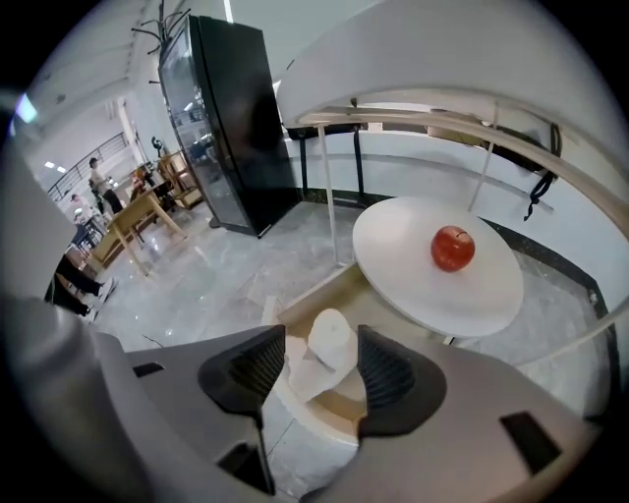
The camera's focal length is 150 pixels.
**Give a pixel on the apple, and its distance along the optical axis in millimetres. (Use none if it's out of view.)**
453,248, 207 millimeters

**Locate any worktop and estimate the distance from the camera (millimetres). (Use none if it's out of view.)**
414,286, 241 millimeters

